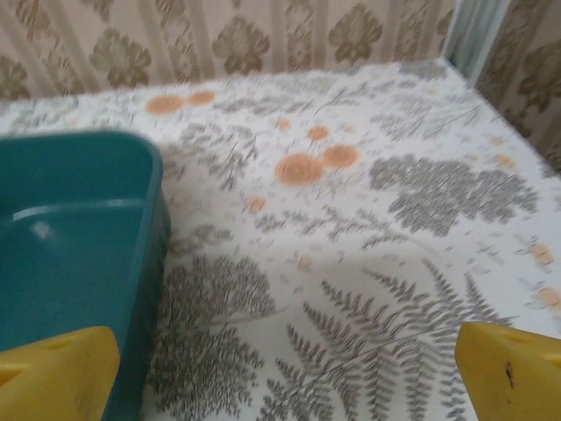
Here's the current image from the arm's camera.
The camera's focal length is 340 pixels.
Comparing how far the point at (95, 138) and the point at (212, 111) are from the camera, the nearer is the point at (95, 138).
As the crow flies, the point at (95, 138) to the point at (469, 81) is 41.6 cm.
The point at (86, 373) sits 8.1 cm from the camera.
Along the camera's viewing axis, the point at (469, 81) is 41.6 cm out.
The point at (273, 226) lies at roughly 25.9 cm from the camera.
